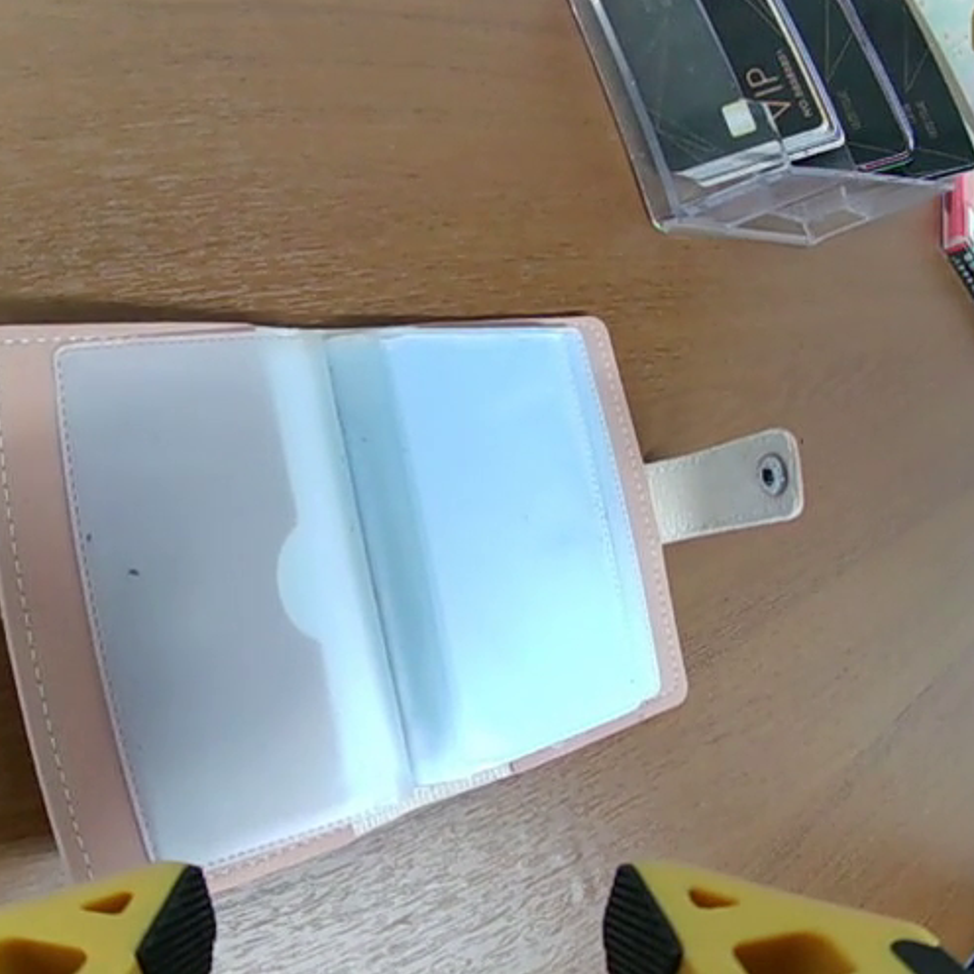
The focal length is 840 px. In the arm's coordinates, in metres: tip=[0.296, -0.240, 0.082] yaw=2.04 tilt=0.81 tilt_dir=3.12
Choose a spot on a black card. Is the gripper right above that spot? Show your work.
Black card: pixel (945, 150)
Where the gripper would land: (285, 806)
Error right in the picture ≈ 0.204 m
Error up in the picture ≈ 0.189 m
Picture right, in the arm's axes = (cos(yaw), sin(yaw)) = (cos(2.04), sin(2.04)) = (-0.452, 0.892)
Picture up, in the arm's axes = (-sin(yaw), cos(yaw)) = (-0.892, -0.452)
Move = error right × picture right + error up × picture up = 0.204 × (-0.452, 0.892) + 0.189 × (-0.892, -0.452) = (-0.261, 0.097) m
New position = tip + move = (0.296, -0.240) + (-0.261, 0.097) = (0.035, -0.143) m
Length of the move = √((-0.261)² + 0.097²) = 0.278 m
Lined up (within 0.02 m)? 0.278 ≥ 0.02, so no
